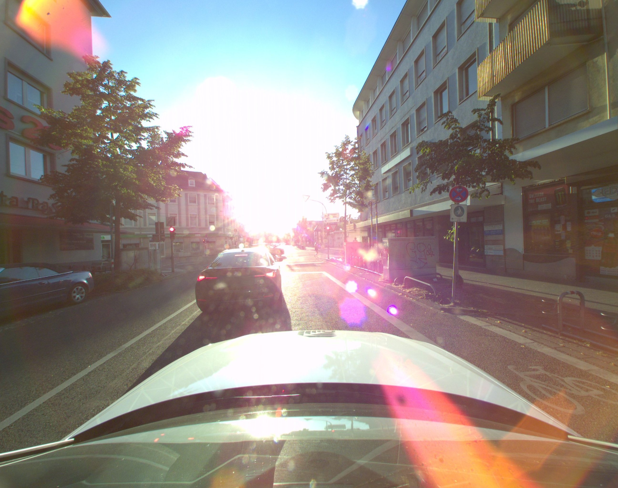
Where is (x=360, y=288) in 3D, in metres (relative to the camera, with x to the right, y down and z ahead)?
(1.59, 1.53, 7.85)

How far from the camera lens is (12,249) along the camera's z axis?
31.4ft

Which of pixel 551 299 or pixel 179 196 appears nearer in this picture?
pixel 551 299

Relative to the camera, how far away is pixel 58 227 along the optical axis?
9.31m

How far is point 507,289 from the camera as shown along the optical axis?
6.43 meters

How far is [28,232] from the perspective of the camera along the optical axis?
9995 millimetres

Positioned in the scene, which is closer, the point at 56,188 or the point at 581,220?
the point at 581,220

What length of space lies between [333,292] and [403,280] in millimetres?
3120

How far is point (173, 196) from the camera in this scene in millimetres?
10382

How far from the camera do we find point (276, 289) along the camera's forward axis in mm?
4998

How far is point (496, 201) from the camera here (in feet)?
30.3

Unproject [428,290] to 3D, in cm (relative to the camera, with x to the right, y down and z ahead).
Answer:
(330, 135, 665)

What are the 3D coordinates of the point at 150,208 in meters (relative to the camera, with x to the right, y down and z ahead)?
(-8.85, -1.82, 12.58)

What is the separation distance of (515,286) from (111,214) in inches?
643

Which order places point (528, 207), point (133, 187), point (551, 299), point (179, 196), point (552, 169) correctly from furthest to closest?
point (179, 196) > point (133, 187) > point (528, 207) > point (552, 169) > point (551, 299)

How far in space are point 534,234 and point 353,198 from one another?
10.2 m

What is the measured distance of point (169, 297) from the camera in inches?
288

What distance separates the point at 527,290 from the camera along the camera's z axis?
251 inches

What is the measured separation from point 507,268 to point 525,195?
2.86 m

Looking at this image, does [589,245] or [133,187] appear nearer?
[589,245]

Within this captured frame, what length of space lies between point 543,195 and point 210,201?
4216cm

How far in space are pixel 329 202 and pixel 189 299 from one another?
453 inches

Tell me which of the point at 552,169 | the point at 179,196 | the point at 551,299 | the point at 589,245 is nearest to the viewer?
the point at 551,299
